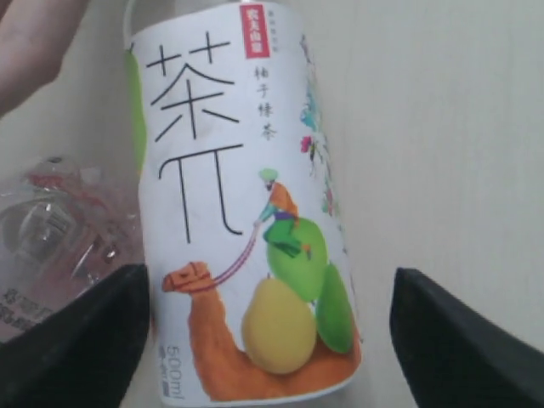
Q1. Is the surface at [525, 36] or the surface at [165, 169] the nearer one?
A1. The surface at [165, 169] sits closer.

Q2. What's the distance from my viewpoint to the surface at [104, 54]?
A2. About 20.7 cm.

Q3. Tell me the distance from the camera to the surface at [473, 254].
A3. Approximately 15.3 cm.

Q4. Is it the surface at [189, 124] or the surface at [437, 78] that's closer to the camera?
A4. Should be the surface at [189, 124].

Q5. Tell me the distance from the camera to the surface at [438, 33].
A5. Around 16.4 cm.

